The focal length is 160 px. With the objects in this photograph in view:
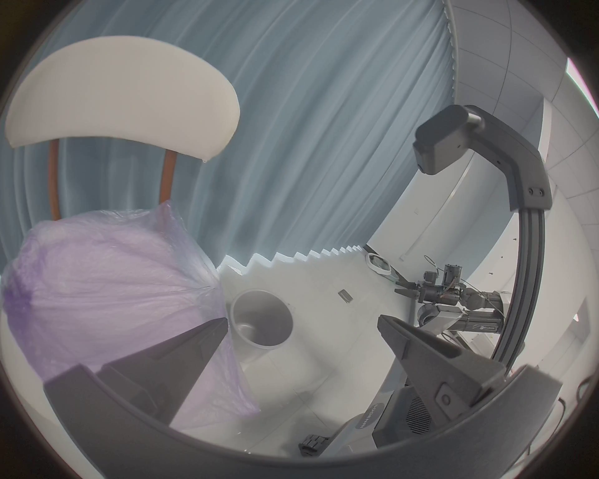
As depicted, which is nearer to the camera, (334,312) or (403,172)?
(334,312)

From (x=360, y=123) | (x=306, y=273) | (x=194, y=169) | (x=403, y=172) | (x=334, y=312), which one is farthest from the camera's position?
(x=403, y=172)

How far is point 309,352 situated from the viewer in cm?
70.2

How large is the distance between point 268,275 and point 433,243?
222.2cm

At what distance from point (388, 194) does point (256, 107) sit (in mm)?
1708

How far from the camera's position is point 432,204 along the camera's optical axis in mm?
1822

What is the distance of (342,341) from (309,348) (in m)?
0.240

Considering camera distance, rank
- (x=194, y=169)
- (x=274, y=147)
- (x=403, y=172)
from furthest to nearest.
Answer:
(x=403, y=172)
(x=274, y=147)
(x=194, y=169)

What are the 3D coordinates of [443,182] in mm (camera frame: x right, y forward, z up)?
(1992, 1694, 794)

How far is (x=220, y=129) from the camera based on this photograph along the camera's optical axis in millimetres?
214

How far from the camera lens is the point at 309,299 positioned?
1.030m

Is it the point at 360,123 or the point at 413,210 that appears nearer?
the point at 360,123

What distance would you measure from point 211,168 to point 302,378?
933mm

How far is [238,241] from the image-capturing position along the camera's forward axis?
0.876 meters

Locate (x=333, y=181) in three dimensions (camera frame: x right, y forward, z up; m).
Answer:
(0.216, 0.988, 0.371)

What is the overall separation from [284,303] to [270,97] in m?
0.736

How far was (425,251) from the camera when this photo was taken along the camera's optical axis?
1.916m

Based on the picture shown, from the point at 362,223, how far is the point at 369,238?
2.261 ft

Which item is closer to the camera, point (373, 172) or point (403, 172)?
point (373, 172)

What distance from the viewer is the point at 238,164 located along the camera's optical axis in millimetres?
544

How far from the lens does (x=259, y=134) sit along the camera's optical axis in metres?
0.495

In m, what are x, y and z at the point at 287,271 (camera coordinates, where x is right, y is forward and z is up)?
(-0.086, 1.166, -0.230)

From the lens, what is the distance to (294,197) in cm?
90.8
